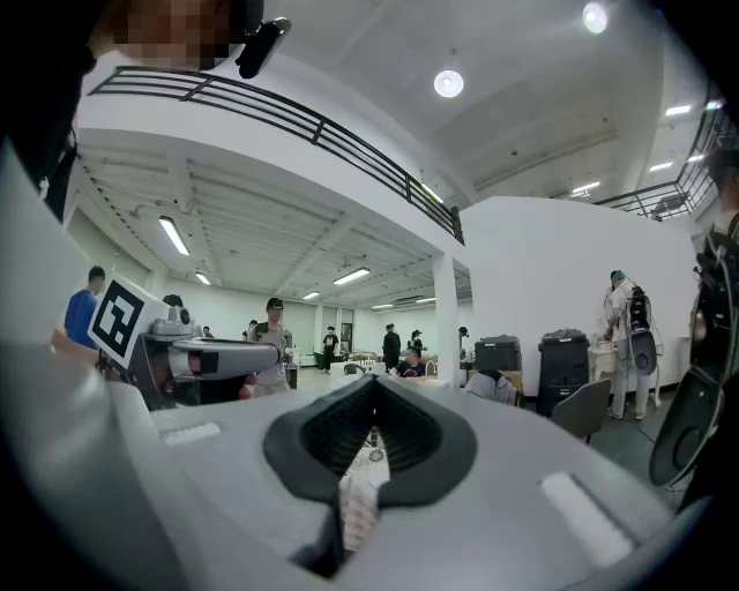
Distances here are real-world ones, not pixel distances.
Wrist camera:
- Euclidean the spot at pixel (445, 334)–the spot at pixel (292, 262): 310 centimeters
- 3D dist the spot at pixel (479, 238) to the spot at pixel (263, 227): 366 centimeters
- the spot at pixel (475, 381) depth value: 142 centimeters
- camera depth of the spot at pixel (445, 334): 227 centimeters
